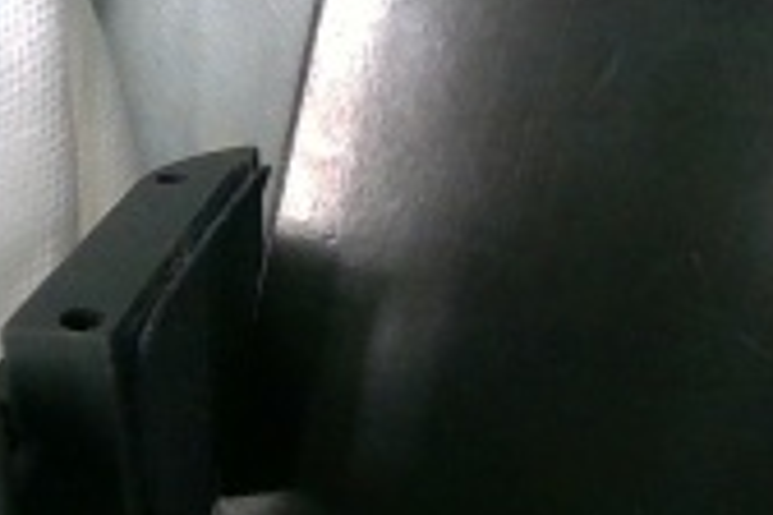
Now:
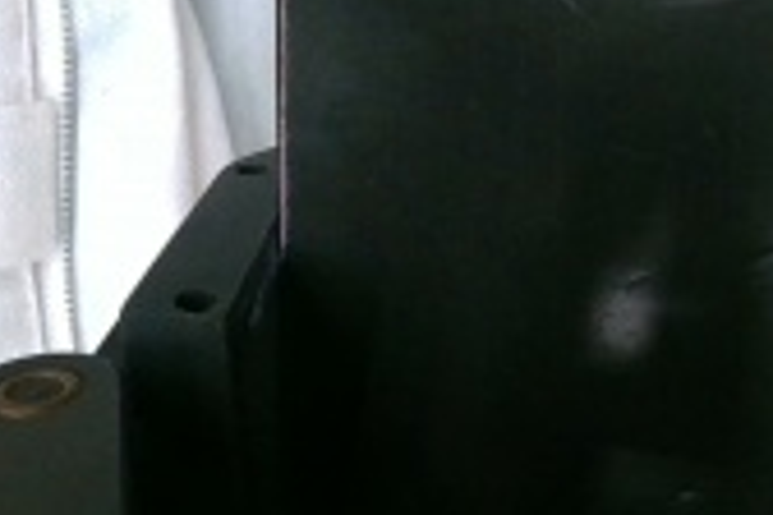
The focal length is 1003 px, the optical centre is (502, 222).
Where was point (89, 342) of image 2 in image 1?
out of view
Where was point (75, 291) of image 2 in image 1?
out of view
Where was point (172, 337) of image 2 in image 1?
on the gripper
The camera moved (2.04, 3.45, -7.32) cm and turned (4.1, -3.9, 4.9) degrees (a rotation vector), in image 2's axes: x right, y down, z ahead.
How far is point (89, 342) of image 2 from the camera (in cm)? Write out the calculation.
In image 1: out of view, so can't triangulate
Depth: about 16.8 cm
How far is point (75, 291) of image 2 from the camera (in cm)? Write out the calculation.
In image 1: out of view, so can't triangulate
Depth: about 16.5 cm
